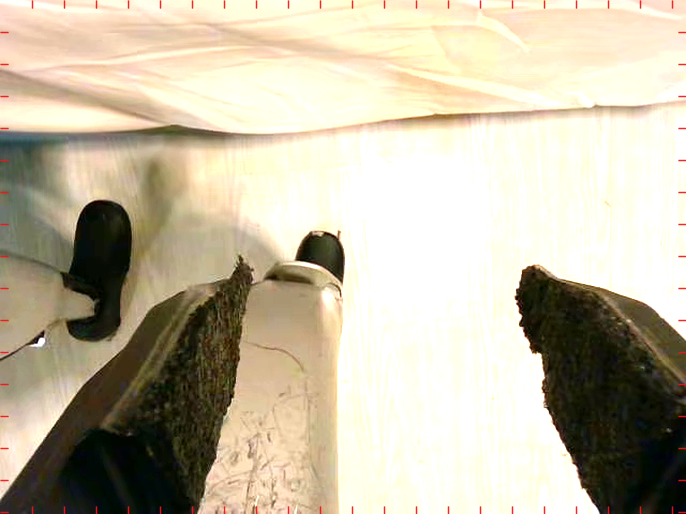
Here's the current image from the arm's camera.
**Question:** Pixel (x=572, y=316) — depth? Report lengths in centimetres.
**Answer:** 8.4 cm

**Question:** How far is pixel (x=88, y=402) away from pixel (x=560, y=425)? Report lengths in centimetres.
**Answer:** 8.8 cm

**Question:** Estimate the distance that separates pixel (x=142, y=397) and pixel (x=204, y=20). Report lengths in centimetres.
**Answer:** 21.2 cm

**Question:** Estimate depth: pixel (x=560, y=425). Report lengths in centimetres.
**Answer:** 8.9 cm

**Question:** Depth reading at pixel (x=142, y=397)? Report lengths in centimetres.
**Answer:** 6.1 cm

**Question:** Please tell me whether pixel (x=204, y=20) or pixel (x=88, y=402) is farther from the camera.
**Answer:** pixel (x=204, y=20)

